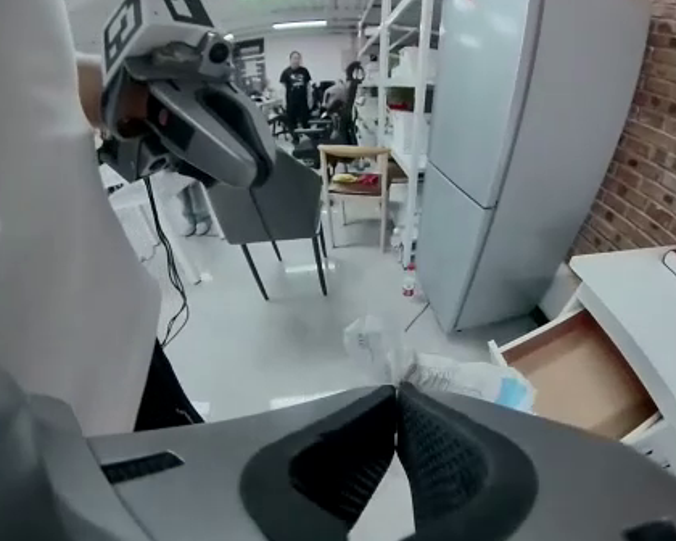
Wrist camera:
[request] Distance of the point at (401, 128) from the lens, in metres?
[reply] 1.40
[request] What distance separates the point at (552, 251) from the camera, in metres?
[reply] 0.87
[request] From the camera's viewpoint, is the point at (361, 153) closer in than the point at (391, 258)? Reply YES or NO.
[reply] YES.
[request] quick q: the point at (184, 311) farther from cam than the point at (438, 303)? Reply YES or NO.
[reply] YES.
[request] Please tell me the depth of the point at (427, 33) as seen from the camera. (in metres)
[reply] 0.77
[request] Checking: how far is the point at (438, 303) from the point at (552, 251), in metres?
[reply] 0.64
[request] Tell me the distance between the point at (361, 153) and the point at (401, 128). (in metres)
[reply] 0.39
